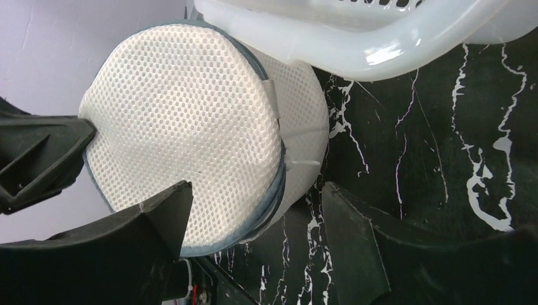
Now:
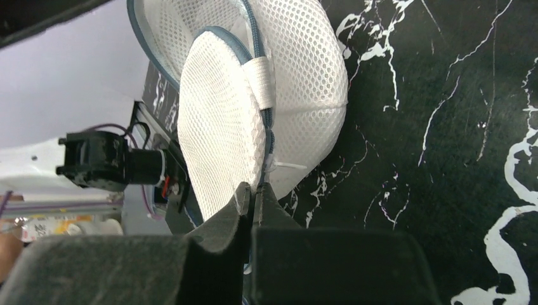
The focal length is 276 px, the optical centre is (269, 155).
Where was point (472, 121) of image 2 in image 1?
[428, 167]
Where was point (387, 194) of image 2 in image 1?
hidden
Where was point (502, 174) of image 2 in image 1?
[471, 209]
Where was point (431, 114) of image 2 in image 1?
[396, 170]
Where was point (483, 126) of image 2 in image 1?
[438, 169]
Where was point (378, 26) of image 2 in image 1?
[334, 109]
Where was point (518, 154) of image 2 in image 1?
[475, 187]
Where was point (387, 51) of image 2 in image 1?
[346, 127]
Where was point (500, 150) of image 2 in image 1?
[460, 188]
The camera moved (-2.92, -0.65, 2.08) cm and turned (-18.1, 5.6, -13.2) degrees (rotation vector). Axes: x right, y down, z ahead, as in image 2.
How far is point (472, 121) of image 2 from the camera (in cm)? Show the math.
In image 1: (428, 167)
Lens distortion: small
Corrected for the turn = (428, 167) rotated by (18.1, -5.6, 13.2) degrees = (399, 113)
Shift in x = 399 - 472 = -73 px
Pixels from centre = 399 - 269 = 130 px
Depth = (focal length * move right - pixels from centre * move ahead) / shift = (276 * (-2.92) - 130 * 2.08) / (-73) = (-805.92 - 270.4) / (-73) = -1076.32 / (-73) = 14.7 cm
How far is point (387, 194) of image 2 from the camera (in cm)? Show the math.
In image 1: hidden, so can't triangulate
Depth by eye ≈ 17.9 cm
